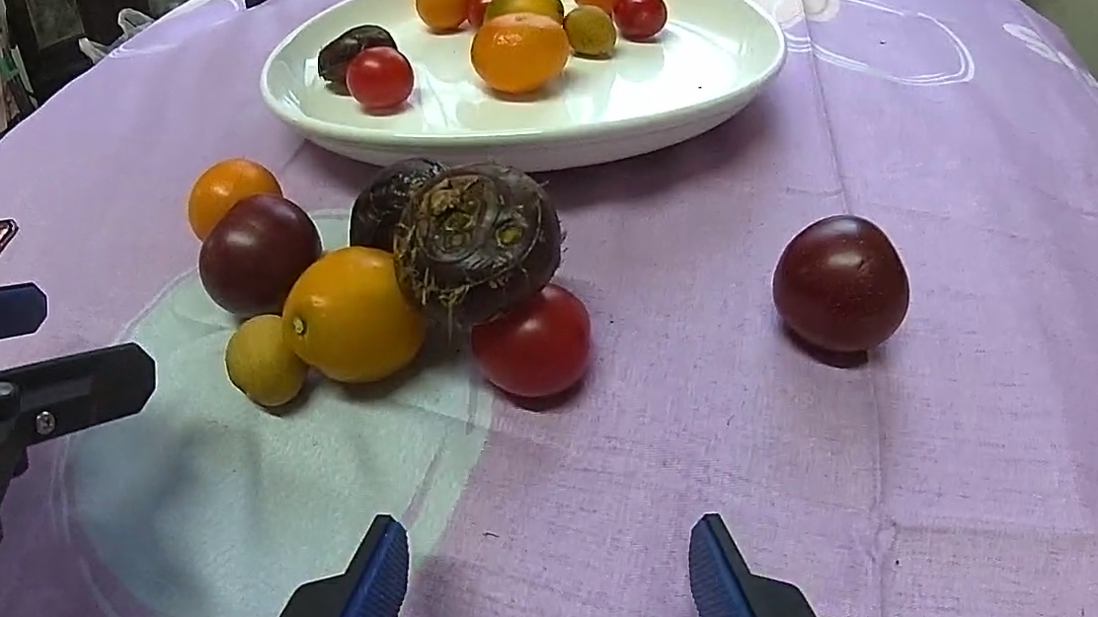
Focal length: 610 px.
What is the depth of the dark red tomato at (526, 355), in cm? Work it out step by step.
True size ≈ 3.0 cm
Endpoints: (487, 378), (589, 320)
Apparent size = sqrt((589 - 487)^2 + (378 - 320)^2) = 117 px
Distance = focal length * true size / apparent size = 610 * 3.0 / 117 = 15.6 cm
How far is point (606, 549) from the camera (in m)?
0.136
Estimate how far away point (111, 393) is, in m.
0.122
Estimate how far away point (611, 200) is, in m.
0.215
